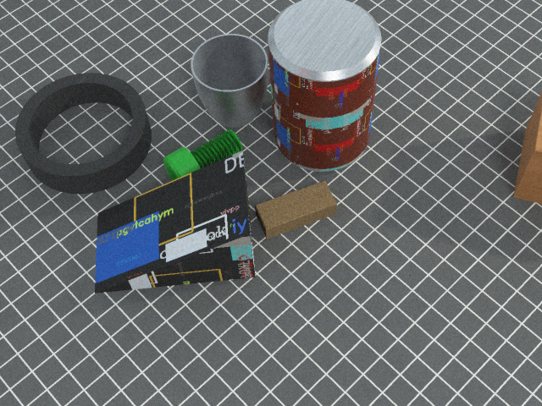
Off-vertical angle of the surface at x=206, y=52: 1 degree
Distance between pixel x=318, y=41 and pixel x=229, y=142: 10.8 cm
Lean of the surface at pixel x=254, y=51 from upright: 1 degree
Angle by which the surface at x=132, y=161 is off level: 90 degrees
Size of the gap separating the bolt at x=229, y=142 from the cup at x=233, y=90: 0.9 cm
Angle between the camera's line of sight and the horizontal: 58 degrees
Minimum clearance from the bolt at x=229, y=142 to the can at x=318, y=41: 2.6 cm
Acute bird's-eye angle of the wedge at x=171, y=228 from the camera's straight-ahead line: 89 degrees
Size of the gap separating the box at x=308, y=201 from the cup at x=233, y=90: 7.2 cm
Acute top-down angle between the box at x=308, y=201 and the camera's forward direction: 72 degrees
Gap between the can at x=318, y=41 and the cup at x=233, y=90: 0.7 cm
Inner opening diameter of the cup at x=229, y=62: 5.3 cm
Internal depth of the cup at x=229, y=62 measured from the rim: 5.3 cm
